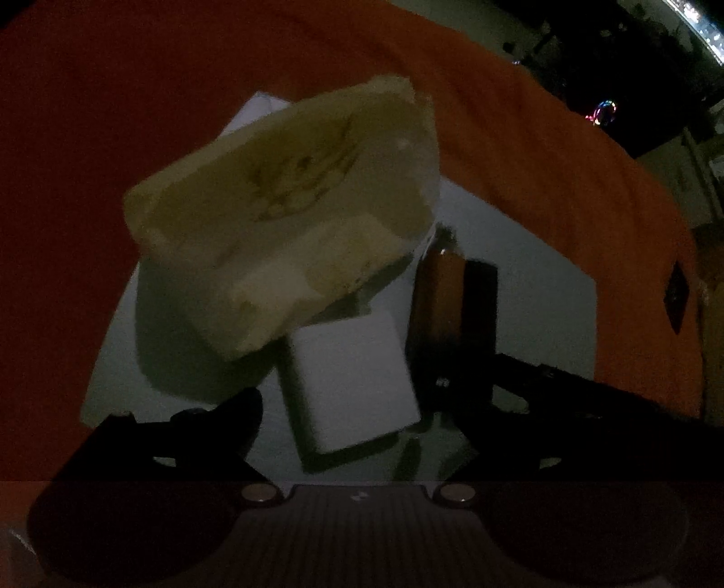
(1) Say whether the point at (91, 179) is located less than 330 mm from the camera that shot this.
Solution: yes
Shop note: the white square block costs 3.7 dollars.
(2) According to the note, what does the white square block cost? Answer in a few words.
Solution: 3.7 dollars
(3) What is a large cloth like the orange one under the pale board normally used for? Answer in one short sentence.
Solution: It is normally used to cover a surface such as a bed or table.
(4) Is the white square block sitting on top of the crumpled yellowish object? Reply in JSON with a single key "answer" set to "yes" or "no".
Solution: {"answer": "no"}
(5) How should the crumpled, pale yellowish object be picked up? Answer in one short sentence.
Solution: Grip it lightly by one edge so its thin-looking sides don't get crushed or torn.
